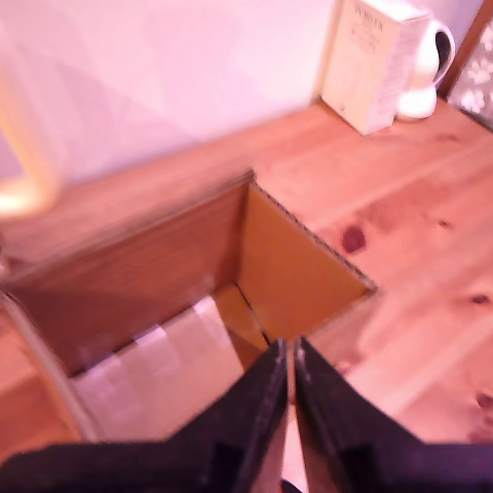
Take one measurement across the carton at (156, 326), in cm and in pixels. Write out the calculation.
Actual size ~ 15.2 cm
Endpoints: (45, 375), (332, 249)
Size in the image = sqrt((332 - 45)**2 + (375 - 249)**2) = 313 px
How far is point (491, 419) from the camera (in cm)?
38.0
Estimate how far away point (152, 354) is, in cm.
34.9
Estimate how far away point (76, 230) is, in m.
0.453
